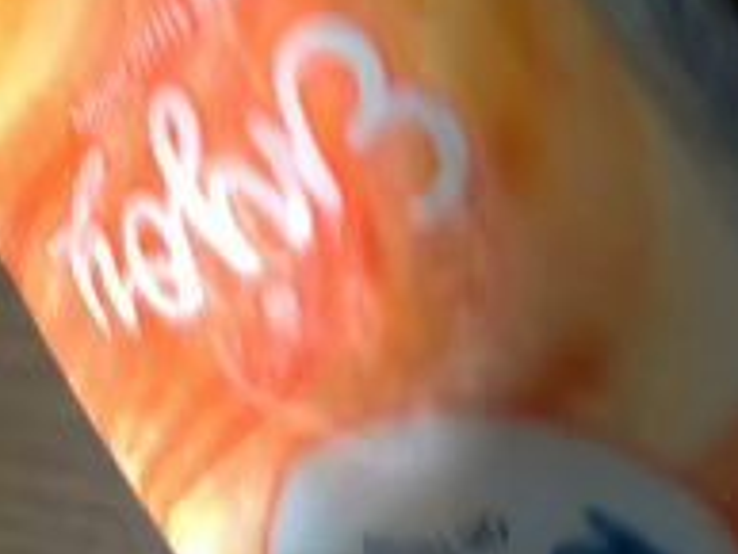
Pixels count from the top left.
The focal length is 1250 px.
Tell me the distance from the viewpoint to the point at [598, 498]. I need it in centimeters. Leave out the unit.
7.1
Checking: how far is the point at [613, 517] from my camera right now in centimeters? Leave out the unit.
7.1
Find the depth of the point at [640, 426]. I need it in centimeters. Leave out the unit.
7.0
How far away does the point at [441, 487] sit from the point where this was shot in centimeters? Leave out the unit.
7.3
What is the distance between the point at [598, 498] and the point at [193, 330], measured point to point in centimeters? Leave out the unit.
2.6
